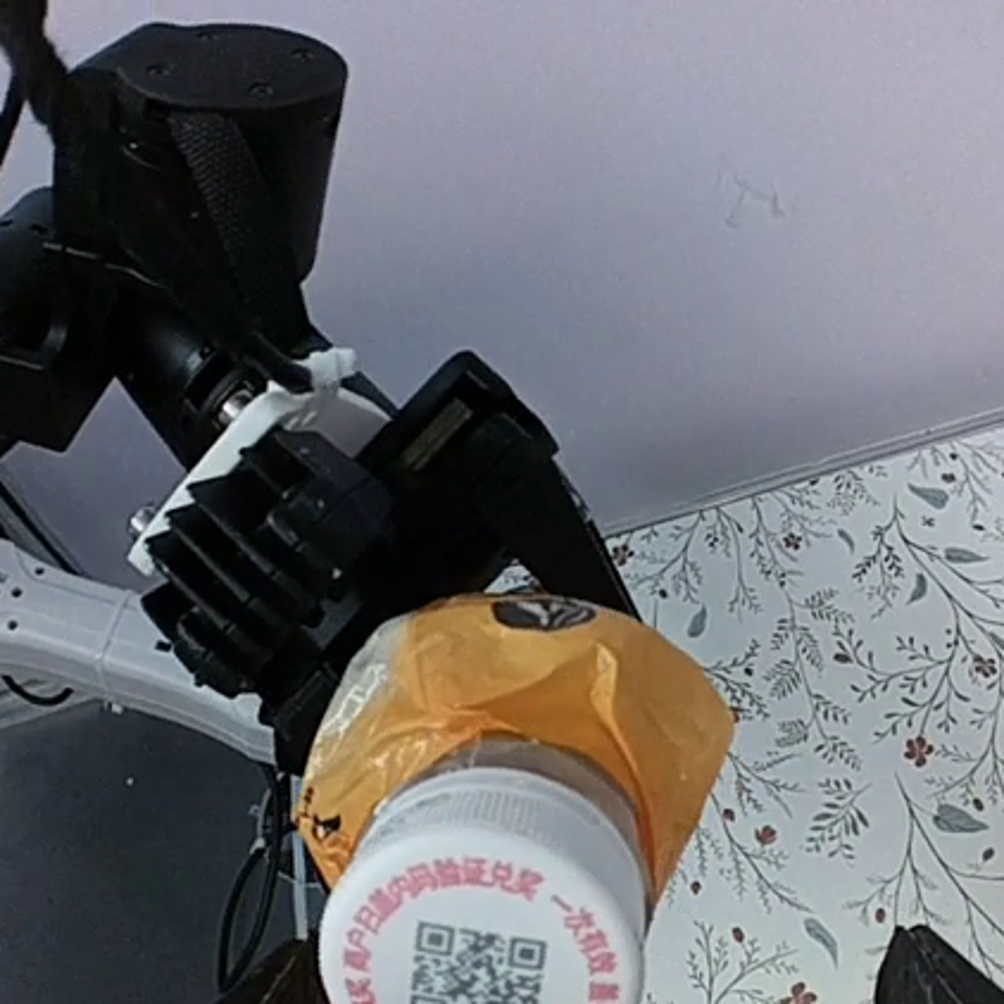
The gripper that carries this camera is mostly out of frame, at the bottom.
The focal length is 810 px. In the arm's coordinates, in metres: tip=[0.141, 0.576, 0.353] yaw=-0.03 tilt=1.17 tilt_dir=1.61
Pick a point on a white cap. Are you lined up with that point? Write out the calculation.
White cap: pixel (486, 910)
Going straight down, the gripper lands at: (604, 981)
Error right in the image ≈ -0.003 m
Error up in the image ≈ -0.003 m
Image right, in the arm's axes = (cos(yaw), sin(yaw)) = (cos(-0.03), sin(-0.03)) = (1.000, -0.030)
Image up, in the arm's axes = (-sin(yaw), cos(yaw)) = (0.030, 1.000)
Move = error right * image right + error up * image up = -0.003 * (1.000, -0.030) + (-0.003) * (0.030, 1.000) = (-0.003, -0.003) m
Goal = tip + move = (0.141, 0.576) + (-0.003, -0.003) = (0.138, 0.573) m
Length of the move = sqrt((-0.003)^2 + (-0.003)^2) = 0.004 m
Lined up (within 0.02 m)? 0.004 < 0.02, so yes
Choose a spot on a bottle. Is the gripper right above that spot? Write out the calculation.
Bottle: pixel (519, 755)
Going straight down, the gripper lands at: (604, 981)
Error right in the image ≈ -0.002 m
Error up in the image ≈ 0.016 m
Image right, in the arm's axes = (cos(yaw), sin(yaw)) = (cos(-0.03), sin(-0.03)) = (1.000, -0.030)
Image up, in the arm's axes = (-sin(yaw), cos(yaw)) = (0.030, 1.000)
Move = error right * image right + error up * image up = -0.002 * (1.000, -0.030) + 0.016 * (0.030, 1.000) = (-0.002, 0.016) m
Goal = tip + move = (0.141, 0.576) + (-0.002, 0.016) = (0.139, 0.592) m
Length of the move = sqrt((-0.002)^2 + 0.016^2) = 0.016 m
Lined up (within 0.02 m)? 0.016 < 0.02, so yes
